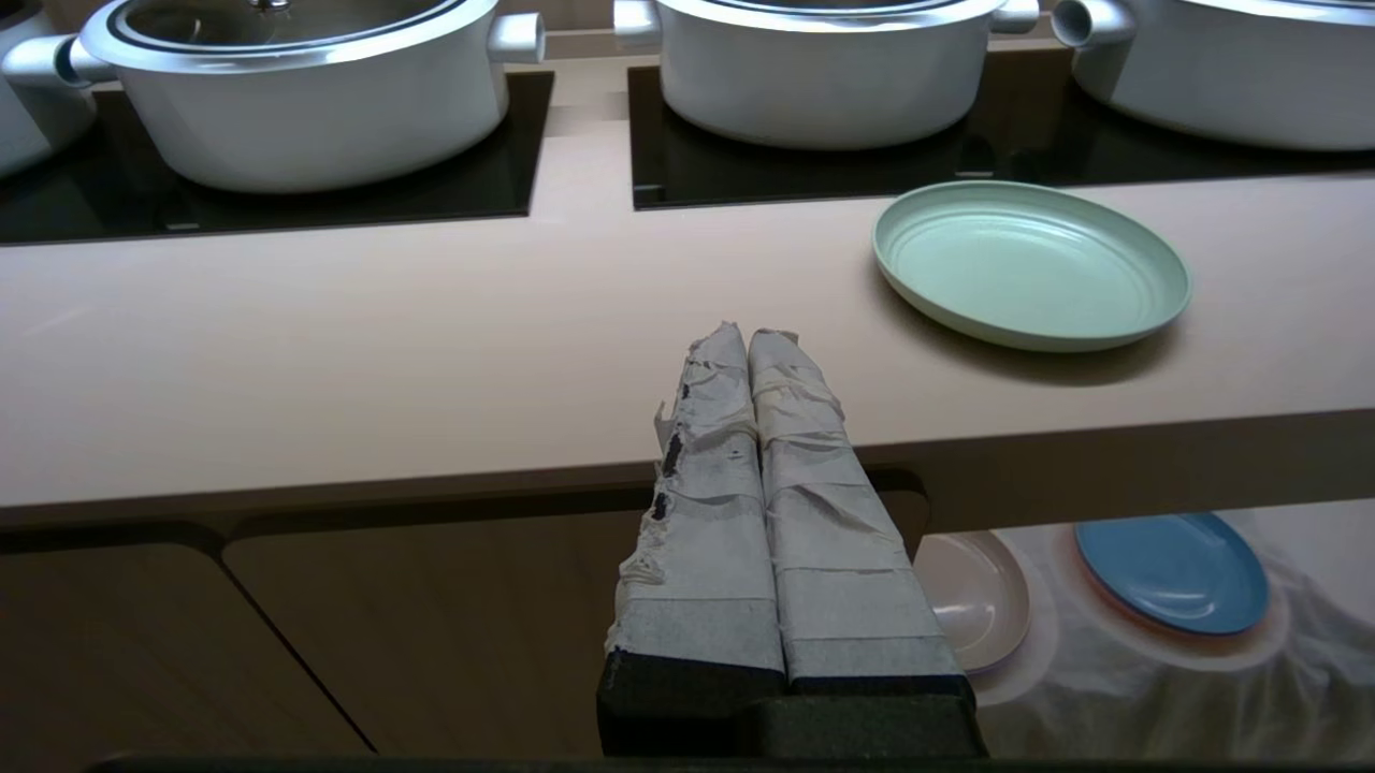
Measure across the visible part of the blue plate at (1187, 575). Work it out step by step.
True size ~ 18.0 cm
Opposite edges: (1102, 582), (1262, 570)
Size in pixels = sqrt((1262 - 1102)**2 + (582 - 570)**2) = 160 px
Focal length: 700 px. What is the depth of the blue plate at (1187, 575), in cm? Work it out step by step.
Distance = focal length * true size / size in pixels = 700 * 18.0 / 160 = 78.8 cm
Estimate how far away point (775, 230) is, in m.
0.536
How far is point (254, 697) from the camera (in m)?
0.471
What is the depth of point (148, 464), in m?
0.372
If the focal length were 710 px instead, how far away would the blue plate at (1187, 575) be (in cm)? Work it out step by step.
Distance = focal length * true size / size in pixels = 710 * 18.0 / 160 = 79.9 cm
